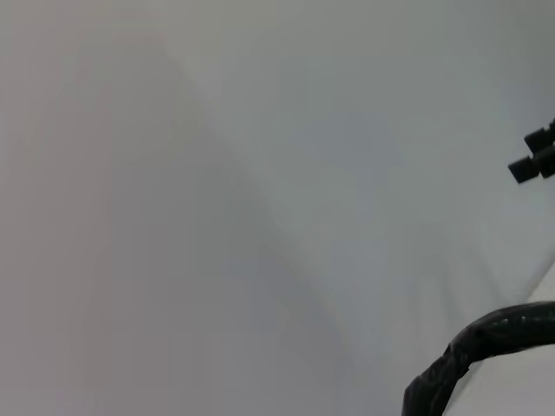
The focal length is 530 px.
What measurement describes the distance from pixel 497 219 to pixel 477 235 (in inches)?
1.36

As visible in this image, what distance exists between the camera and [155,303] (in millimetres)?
336

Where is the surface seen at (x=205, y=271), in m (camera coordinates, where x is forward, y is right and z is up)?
(0.360, -0.045, -0.042)

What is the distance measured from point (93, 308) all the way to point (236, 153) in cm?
14.9

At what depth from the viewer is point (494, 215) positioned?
0.54 meters

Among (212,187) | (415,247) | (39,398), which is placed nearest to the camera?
(39,398)

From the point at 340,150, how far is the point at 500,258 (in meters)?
0.22

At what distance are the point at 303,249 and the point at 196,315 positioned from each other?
0.10 metres

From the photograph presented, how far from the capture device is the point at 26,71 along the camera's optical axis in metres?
0.32

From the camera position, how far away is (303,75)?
1.431 feet

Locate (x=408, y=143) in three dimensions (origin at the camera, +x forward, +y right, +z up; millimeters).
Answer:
(492, 127, 62)

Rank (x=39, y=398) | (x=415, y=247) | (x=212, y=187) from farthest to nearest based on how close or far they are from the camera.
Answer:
(x=415, y=247), (x=212, y=187), (x=39, y=398)

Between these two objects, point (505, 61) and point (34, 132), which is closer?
point (34, 132)

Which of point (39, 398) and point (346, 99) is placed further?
point (346, 99)

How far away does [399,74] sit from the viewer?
499 millimetres

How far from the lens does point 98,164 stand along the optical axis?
0.34 m

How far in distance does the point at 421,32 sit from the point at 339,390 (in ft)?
1.15

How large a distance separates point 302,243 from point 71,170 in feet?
0.58

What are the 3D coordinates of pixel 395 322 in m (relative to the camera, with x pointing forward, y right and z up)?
(0.448, 0.105, -0.095)

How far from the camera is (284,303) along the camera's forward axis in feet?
1.28

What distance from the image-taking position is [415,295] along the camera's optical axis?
0.47 metres

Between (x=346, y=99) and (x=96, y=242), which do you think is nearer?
(x=96, y=242)

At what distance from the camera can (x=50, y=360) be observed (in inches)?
11.59
